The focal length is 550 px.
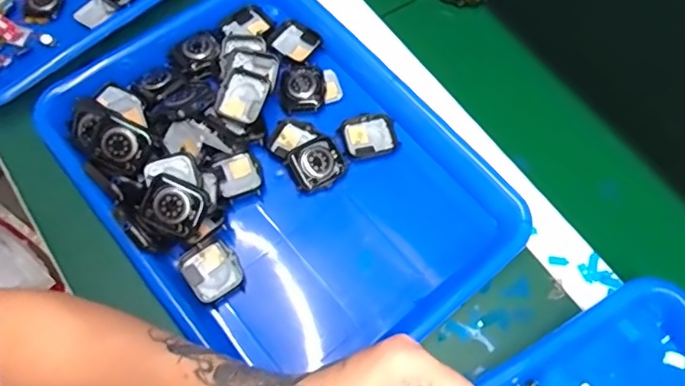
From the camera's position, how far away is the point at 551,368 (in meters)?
0.381

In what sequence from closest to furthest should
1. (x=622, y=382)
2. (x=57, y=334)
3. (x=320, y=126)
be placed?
(x=57, y=334) → (x=622, y=382) → (x=320, y=126)

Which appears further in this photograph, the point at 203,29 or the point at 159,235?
the point at 203,29

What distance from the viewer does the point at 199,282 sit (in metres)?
0.397

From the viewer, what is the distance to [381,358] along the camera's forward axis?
10.80 inches

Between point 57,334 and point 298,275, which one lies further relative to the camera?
point 298,275

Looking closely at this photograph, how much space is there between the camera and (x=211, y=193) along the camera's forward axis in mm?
400

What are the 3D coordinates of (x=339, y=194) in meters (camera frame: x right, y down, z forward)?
(-0.002, 0.001, 0.436)

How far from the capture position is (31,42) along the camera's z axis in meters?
0.474

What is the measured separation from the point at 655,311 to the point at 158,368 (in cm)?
34.2

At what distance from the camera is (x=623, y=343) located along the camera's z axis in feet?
1.282

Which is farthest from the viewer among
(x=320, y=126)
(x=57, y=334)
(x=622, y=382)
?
(x=320, y=126)

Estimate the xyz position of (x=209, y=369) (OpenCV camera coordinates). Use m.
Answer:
(-0.074, 0.098, 0.302)

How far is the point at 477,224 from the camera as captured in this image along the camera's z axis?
1.375 ft

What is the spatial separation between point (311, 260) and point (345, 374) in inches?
5.76

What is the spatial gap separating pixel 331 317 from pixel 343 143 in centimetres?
14.0

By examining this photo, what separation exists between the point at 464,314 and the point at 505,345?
3.5 cm

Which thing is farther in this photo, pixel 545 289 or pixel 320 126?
pixel 320 126

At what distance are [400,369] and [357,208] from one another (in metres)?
0.181

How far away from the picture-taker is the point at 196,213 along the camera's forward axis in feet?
1.261

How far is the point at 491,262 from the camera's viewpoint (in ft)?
1.291

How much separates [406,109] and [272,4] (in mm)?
160

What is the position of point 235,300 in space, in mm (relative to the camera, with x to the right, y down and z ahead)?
(-79, 79, 401)
